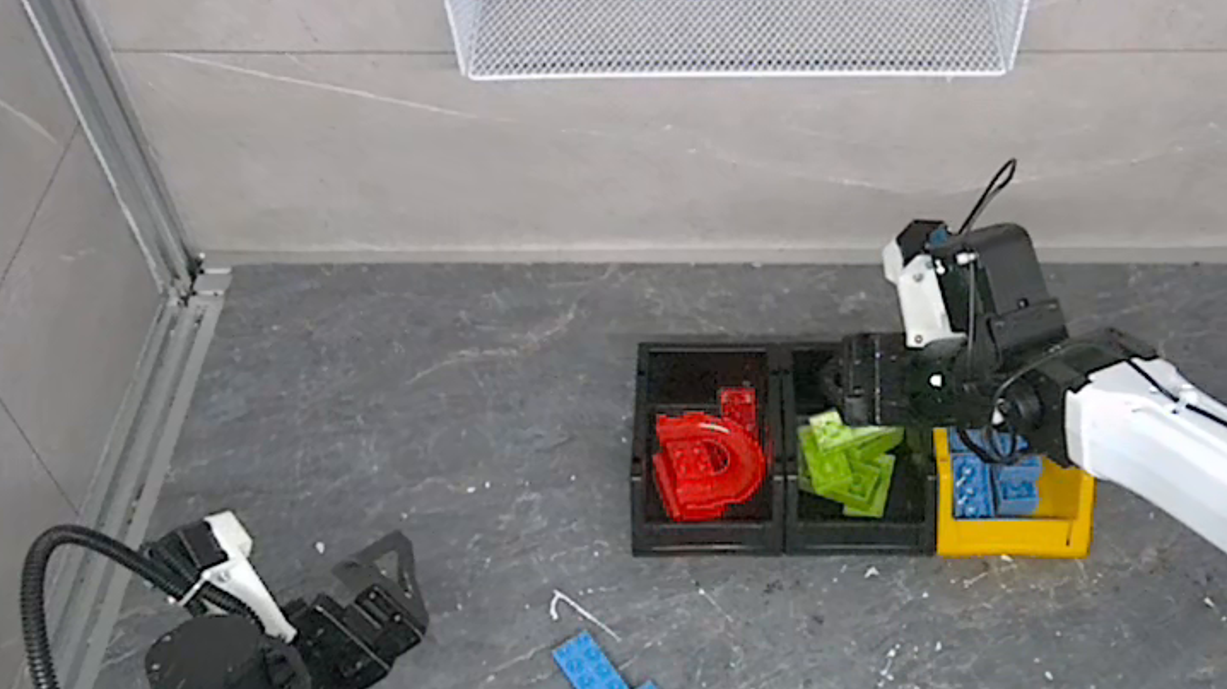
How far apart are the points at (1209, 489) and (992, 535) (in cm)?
38.6
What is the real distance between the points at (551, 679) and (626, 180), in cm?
49.3
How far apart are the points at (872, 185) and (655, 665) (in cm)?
51.7
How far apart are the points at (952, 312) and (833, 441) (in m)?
0.246
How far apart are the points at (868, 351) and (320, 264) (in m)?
0.621
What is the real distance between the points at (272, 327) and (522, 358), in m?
0.246
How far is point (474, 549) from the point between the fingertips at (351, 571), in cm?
18.5
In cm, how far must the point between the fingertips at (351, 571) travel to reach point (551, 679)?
18.7
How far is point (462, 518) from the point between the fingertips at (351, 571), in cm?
20.3
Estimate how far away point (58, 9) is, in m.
1.011
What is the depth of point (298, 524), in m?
1.042
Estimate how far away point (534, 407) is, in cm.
111.8
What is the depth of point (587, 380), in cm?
114.1
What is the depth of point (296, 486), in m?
1.065
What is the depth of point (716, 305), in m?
1.194
